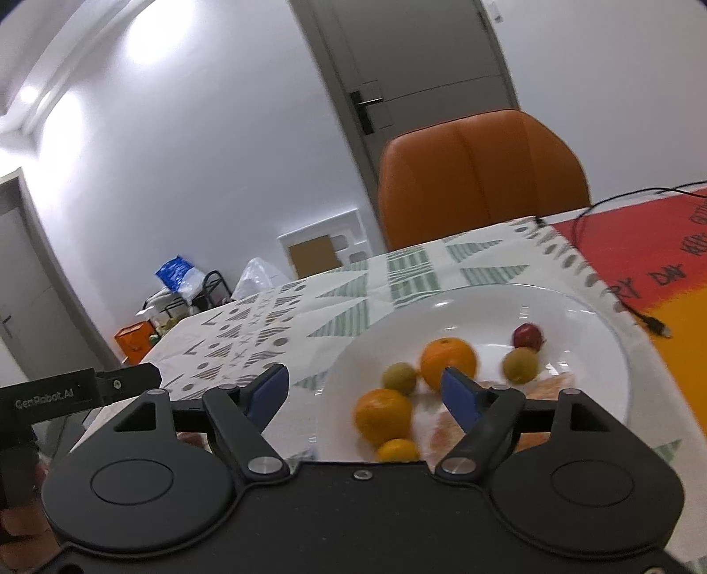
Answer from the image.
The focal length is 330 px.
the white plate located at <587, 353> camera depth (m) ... 0.2
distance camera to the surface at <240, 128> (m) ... 1.5
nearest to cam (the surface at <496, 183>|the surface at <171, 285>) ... surface at <496, 183>
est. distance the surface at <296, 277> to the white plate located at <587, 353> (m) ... 1.7
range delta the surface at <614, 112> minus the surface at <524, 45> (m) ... -0.3
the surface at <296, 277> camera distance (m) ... 1.8
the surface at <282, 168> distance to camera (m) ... 1.6
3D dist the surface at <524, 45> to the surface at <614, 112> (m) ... 0.6
